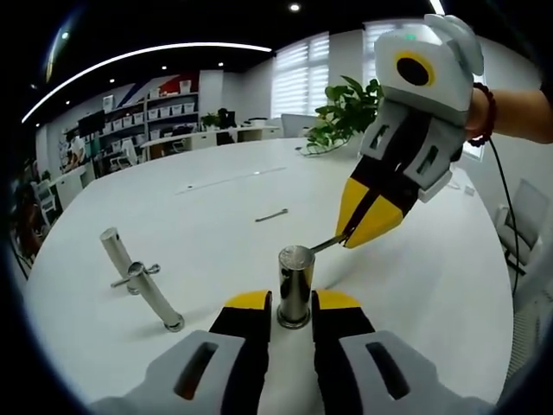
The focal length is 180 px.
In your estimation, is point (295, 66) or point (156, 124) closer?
point (295, 66)

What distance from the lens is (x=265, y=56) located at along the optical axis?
3.516 meters

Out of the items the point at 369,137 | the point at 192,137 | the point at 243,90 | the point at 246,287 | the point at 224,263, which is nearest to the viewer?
the point at 369,137

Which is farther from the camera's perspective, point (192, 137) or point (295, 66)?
point (295, 66)

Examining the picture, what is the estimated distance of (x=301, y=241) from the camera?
0.212m

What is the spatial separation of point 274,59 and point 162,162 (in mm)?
4463

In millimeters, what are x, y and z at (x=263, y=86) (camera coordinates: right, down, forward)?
(-630, -3239, 3947)

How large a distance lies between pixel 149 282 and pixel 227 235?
0.136m

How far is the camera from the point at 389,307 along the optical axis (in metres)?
0.127

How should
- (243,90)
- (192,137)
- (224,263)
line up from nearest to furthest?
(224,263) → (192,137) → (243,90)

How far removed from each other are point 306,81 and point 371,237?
12.372ft

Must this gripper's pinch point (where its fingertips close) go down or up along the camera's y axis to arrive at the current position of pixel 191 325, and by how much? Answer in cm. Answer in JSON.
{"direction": "down", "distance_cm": 3.1}

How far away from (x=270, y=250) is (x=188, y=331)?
0.121 metres

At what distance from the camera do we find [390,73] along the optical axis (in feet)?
0.278

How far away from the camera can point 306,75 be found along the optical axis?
2853mm

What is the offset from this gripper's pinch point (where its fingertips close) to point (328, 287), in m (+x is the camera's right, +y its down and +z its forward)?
(0.033, 0.011, 0.037)

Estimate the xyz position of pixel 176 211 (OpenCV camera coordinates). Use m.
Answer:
(-0.185, 0.001, 0.265)

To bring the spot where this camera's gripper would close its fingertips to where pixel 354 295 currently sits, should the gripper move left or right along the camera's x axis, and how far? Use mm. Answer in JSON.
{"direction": "right", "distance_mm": 56}

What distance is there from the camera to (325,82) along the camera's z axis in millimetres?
2597

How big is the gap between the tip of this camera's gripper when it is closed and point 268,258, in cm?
7.5

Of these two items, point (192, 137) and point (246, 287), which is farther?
point (192, 137)

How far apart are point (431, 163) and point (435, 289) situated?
0.442ft

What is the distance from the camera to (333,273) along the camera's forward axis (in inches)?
6.59

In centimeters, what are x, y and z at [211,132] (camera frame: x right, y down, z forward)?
(-116.4, -117.7, 242.4)

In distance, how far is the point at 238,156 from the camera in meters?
0.628

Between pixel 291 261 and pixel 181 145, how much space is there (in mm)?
4367

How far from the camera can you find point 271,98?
385.2 cm
